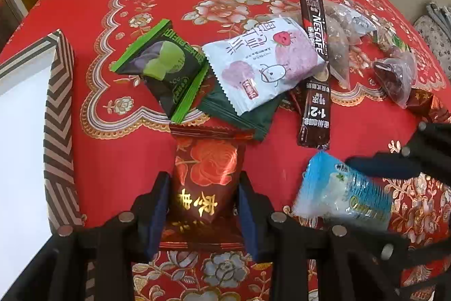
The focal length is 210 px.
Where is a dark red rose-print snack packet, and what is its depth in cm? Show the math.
Location: (203, 178)
Endpoints: (205, 222), (211, 127)
Size in pixels = √((211 - 205)² + (222 - 127)²) = 95 px
True size ≈ 4.9 cm
Depth = focal length · true size / size in pixels = 210 · 4.9 / 95 = 10.8 cm
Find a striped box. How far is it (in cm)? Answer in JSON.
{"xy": [61, 107], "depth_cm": 13.2}
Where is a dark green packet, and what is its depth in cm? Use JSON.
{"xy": [254, 119], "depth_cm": 13.6}
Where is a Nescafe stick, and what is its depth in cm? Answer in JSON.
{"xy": [317, 101], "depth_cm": 13.5}
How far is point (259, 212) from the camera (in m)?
0.083
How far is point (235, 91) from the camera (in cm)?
13.3
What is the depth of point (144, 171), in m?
0.132
